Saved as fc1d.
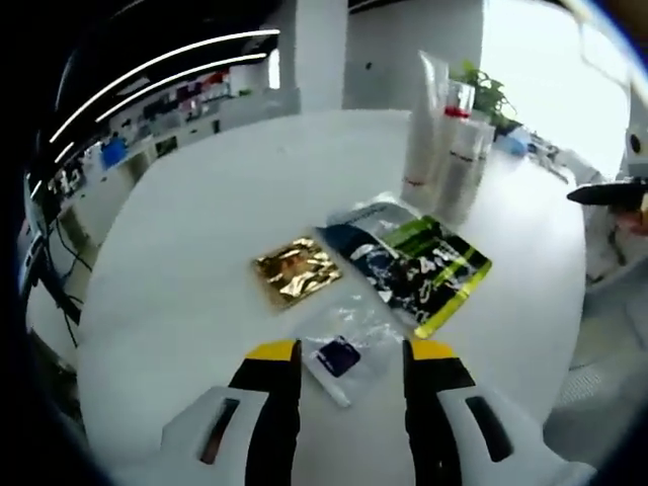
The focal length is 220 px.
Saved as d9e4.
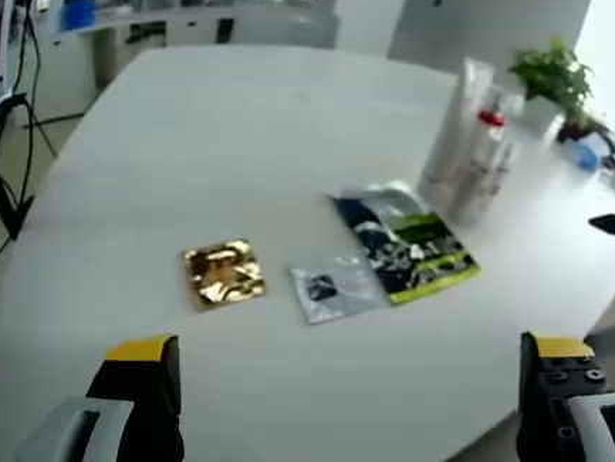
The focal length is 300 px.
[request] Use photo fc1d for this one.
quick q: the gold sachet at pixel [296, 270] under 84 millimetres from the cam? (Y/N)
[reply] N
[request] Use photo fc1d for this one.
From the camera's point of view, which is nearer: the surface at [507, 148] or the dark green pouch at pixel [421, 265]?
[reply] The dark green pouch at pixel [421, 265]
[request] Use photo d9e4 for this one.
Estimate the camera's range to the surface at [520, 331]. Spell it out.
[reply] Two hundred twenty-nine millimetres
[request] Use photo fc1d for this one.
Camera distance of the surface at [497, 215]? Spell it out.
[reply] Two hundred fifty-five millimetres
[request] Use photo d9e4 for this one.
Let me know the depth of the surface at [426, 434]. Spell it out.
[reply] One hundred sixty-five millimetres
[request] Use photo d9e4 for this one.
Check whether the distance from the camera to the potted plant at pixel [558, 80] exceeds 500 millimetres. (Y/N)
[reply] Y
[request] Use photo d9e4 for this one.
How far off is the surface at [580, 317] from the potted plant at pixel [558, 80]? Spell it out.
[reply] Nine hundred two millimetres
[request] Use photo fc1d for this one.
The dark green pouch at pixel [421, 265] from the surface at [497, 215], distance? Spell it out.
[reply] One hundred eighty-five millimetres
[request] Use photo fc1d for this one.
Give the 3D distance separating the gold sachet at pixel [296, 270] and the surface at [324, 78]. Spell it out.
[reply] Two thousand eight hundred thirty millimetres
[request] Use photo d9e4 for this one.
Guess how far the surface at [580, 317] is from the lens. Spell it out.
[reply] Two hundred forty millimetres
